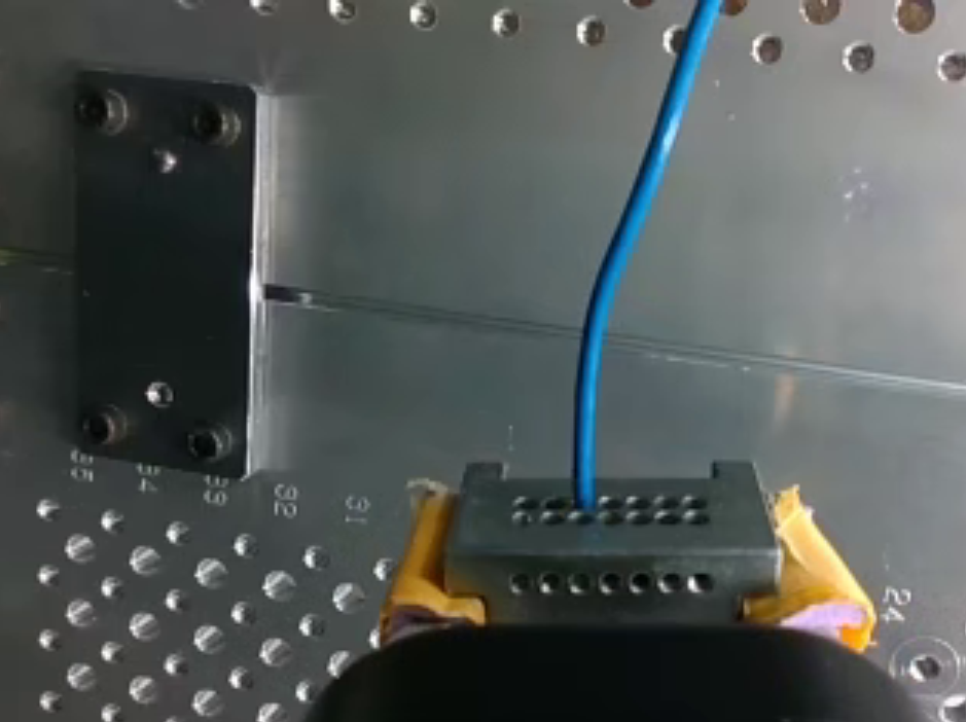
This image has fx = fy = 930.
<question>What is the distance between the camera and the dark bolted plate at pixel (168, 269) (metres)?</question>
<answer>Its depth is about 0.237 metres.</answer>
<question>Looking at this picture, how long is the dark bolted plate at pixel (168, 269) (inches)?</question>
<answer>Roughly 3.9 inches at its longest.</answer>
